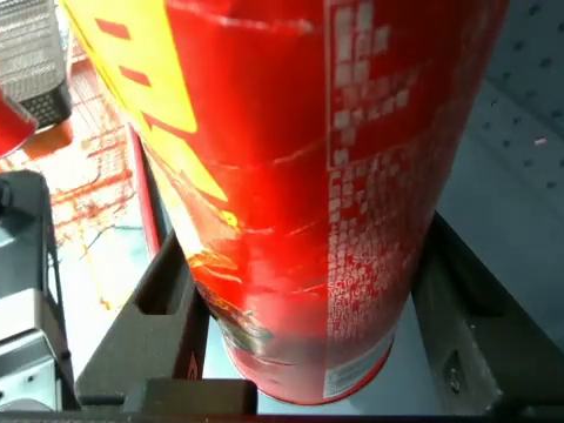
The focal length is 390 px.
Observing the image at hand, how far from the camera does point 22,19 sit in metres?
0.905

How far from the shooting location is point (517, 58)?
0.930ft

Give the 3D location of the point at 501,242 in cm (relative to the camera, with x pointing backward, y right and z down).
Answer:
(-29.9, 17.2, 2.4)

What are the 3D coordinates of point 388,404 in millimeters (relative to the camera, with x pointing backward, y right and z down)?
(-243, 67, 123)

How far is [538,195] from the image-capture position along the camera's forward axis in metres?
0.313

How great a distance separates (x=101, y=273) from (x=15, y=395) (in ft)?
3.408

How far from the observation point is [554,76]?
264 millimetres

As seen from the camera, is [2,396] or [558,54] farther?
[2,396]

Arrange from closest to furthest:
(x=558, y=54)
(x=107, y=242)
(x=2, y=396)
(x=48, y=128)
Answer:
(x=558, y=54) → (x=2, y=396) → (x=48, y=128) → (x=107, y=242)

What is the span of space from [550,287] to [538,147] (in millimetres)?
107

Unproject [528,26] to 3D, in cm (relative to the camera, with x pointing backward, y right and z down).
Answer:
(-26.5, 17.2, -12.9)

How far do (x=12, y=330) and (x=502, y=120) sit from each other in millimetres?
517

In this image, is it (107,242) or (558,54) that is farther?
(107,242)

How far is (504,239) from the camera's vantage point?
30.1 centimetres

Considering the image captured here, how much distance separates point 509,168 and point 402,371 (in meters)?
0.201

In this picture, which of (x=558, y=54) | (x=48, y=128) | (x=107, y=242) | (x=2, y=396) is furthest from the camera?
(x=107, y=242)

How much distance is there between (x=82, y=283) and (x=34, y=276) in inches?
38.65

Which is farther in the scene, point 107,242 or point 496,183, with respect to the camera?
point 107,242

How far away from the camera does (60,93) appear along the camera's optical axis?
62.3 cm

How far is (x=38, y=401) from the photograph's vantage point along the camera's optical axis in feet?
1.260

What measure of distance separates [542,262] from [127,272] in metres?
1.320

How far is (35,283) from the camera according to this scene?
1.436ft

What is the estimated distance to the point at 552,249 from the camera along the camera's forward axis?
0.292 meters
